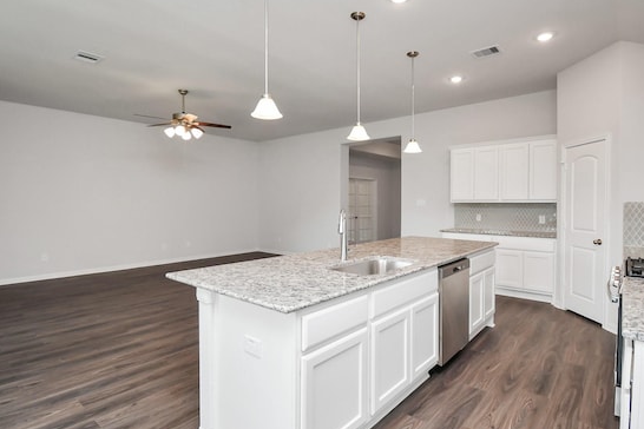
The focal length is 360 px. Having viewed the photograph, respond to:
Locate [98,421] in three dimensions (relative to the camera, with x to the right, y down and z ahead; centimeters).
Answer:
(-135, 125, 226)

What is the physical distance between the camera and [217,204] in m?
8.45

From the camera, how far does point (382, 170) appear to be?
10.5 meters

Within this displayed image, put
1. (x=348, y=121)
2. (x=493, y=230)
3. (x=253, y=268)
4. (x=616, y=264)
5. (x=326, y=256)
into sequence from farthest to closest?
(x=348, y=121) > (x=493, y=230) > (x=616, y=264) > (x=326, y=256) > (x=253, y=268)

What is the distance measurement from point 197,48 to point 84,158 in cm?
415

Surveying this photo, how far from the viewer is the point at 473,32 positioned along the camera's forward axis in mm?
3194

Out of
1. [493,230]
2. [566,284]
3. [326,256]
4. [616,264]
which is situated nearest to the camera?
[326,256]

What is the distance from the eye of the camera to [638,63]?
3.31 meters

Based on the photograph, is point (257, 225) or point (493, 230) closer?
point (493, 230)

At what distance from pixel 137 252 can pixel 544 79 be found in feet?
24.5

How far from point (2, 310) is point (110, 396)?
121 inches

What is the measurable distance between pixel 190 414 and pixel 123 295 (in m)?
3.42

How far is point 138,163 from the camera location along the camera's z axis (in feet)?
23.5

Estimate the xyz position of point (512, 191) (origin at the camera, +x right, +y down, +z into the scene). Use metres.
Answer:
(2.66, -0.32, 4.84)

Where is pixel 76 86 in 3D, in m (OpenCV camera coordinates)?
(-3.29, -1.72, 4.92)

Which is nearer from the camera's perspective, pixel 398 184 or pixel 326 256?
pixel 326 256

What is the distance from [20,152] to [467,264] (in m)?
6.87

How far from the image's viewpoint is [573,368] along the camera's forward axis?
9.03ft

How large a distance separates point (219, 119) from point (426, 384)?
590 centimetres

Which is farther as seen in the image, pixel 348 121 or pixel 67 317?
pixel 348 121

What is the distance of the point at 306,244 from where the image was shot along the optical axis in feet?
27.1

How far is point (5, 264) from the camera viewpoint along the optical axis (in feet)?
19.2

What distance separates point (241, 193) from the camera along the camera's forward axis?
8.92 m
